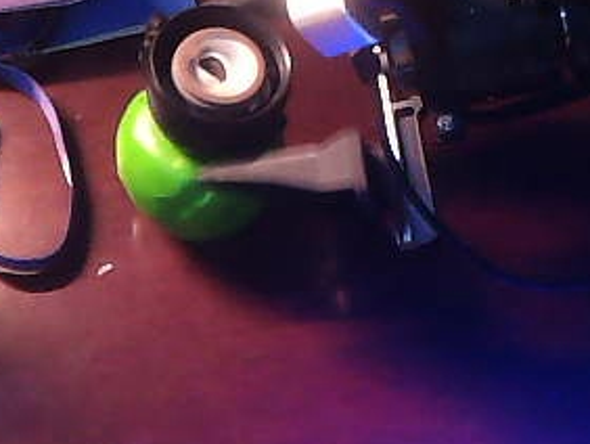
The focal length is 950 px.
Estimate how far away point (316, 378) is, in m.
0.44
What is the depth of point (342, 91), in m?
0.53
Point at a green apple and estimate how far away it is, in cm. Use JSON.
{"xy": [170, 181], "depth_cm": 42.7}
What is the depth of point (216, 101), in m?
0.40
